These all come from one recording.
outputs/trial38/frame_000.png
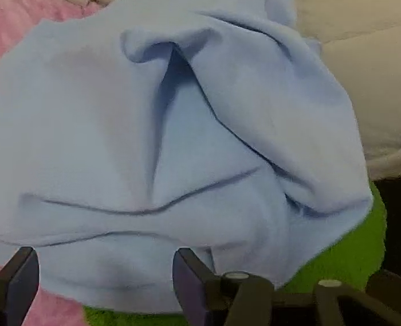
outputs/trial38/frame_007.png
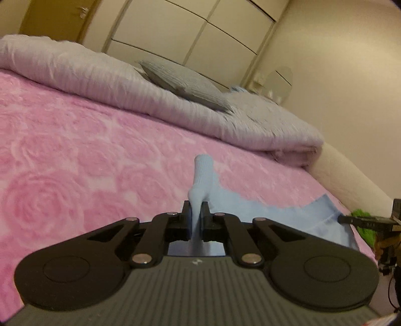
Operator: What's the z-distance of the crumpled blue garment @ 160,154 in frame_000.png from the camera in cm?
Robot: 24.1
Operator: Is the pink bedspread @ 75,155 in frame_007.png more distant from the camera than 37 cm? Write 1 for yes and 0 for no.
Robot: 0
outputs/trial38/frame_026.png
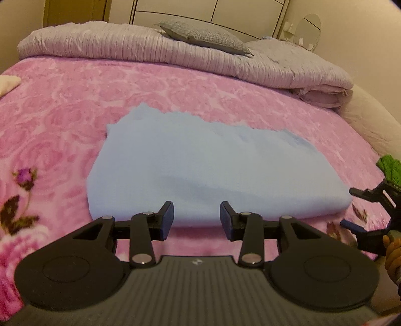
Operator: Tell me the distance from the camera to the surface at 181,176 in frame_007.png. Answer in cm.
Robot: 41.8
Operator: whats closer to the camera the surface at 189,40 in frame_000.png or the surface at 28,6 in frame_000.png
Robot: surface at 189,40 in frame_000.png
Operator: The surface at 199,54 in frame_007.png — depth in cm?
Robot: 189.6
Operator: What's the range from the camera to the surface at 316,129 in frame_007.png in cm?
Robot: 111.8
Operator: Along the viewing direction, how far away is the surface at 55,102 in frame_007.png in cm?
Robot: 39.9
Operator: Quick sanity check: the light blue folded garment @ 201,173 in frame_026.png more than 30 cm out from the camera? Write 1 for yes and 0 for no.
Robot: 0
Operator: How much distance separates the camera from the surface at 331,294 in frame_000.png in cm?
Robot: 9.3
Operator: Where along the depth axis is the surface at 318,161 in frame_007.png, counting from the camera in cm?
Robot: 117.4
